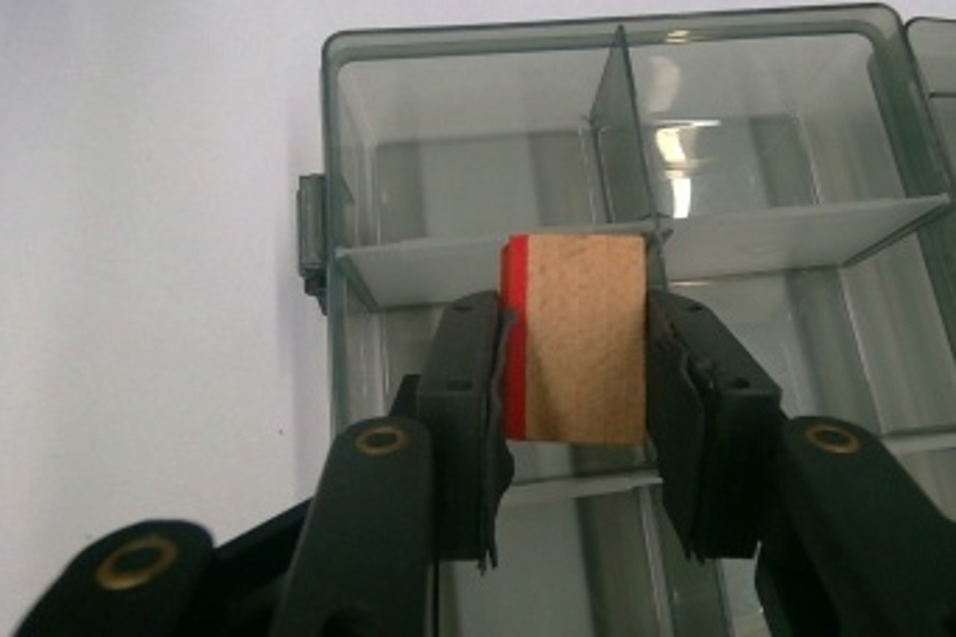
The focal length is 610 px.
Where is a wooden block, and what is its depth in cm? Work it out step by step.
Pixel: (574, 275)
Edge pixels: (573, 236), (573, 442)
Size in pixels = 442 − 236 = 206 px
Actual size ≈ 3.0 cm
Depth = focal length × actual size ÷ size in pixels = 610 × 3.0 ÷ 206 = 8.9 cm
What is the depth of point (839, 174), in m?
0.171
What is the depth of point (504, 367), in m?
0.088
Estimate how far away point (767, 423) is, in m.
0.070
